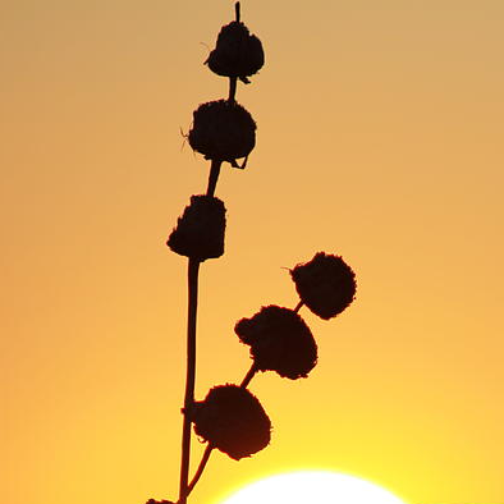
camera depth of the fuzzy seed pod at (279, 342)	31.2 centimeters
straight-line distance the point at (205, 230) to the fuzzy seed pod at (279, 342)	2.1 centimeters
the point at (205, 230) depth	30.5 centimeters
